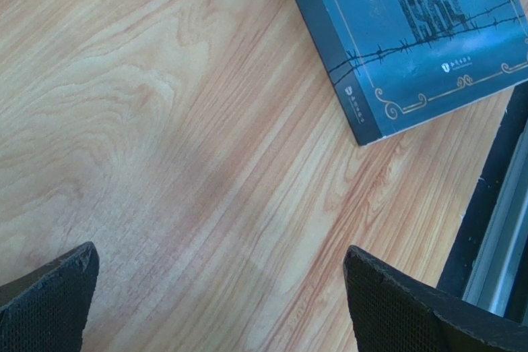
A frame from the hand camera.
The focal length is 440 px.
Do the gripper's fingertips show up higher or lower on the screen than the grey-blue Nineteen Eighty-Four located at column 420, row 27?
lower
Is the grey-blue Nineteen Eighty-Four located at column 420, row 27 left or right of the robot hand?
right
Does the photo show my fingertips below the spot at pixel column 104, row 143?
yes
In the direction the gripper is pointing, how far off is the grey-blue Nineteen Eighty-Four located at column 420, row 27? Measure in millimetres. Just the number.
143
